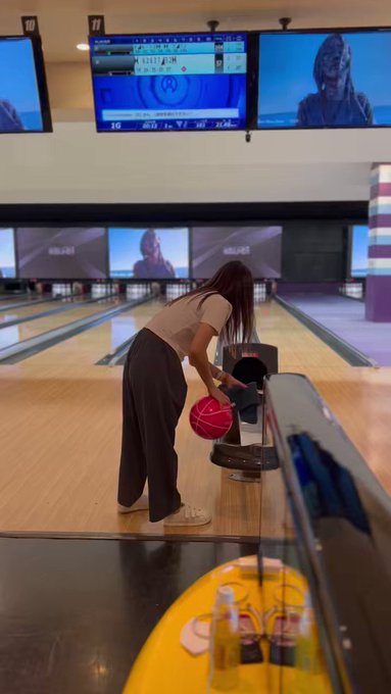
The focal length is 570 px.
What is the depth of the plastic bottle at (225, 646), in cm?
113.0
